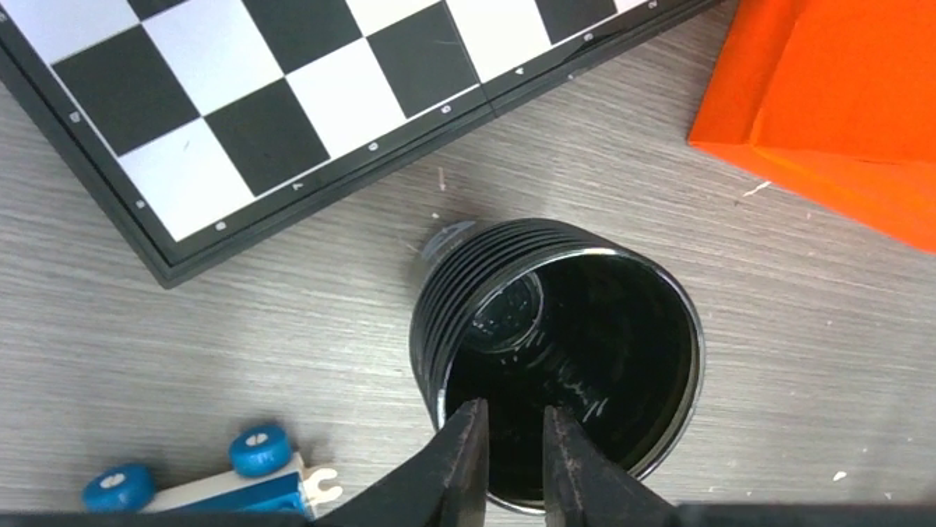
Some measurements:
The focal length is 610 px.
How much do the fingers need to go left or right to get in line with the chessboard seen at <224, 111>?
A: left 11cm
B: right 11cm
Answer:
A
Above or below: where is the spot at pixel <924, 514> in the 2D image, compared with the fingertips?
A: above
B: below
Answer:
B
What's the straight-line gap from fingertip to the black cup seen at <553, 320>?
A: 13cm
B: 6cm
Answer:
A
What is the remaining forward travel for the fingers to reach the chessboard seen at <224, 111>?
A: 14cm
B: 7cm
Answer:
A
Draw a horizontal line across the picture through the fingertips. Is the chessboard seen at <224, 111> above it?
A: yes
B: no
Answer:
A
